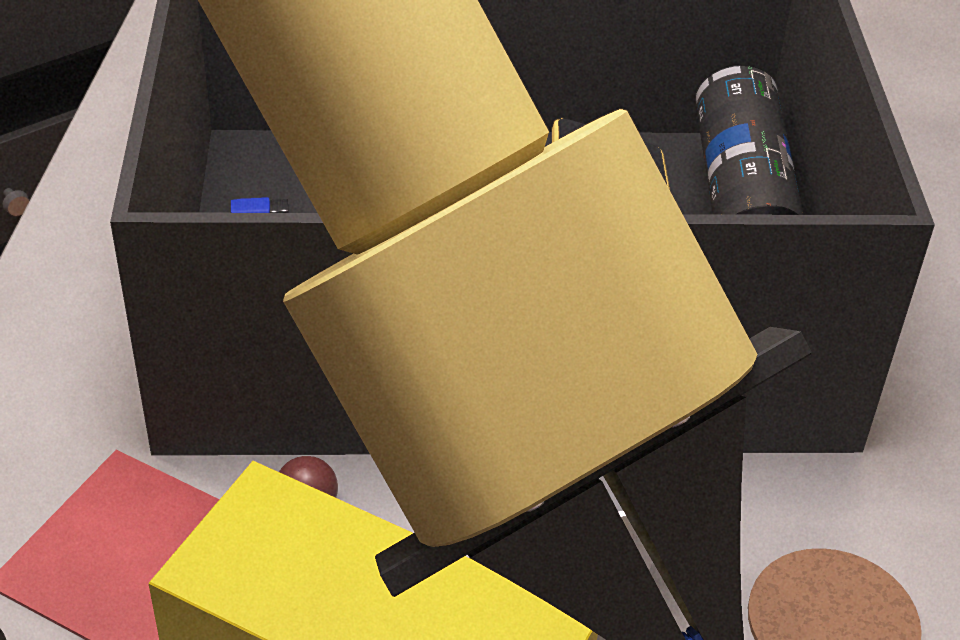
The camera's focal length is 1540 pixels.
Work out how far the plug at x=259, y=205 is from the camera's viewpoint. Give it in centimeters. Just the number. 99.0
Work out how far the can at x=746, y=144 is from the camera's viewpoint. Give it in centimeters. Just the number. 93.3
Work out how far the point at x=503, y=468 is from the camera's viewpoint. Give it in centimeters. Just the number. 29.9
Work out how far the point at x=369, y=564 is from the camera's viewpoint. Give it in centimeters. Just the number. 69.2
Work out how far the point at x=211, y=370 is from the camera's viewpoint. Give it in centimeters. Just the number. 80.6
Work out how far the point at x=259, y=430 is from the camera's viewpoint. Give it in centimeters. Just the number. 84.0
Where along the depth axis is the point at x=337, y=618, counting from the camera, in centimeters? Just the number. 67.0
What's the camera depth reading for the point at x=669, y=518, in centimeters? Just the number. 32.4
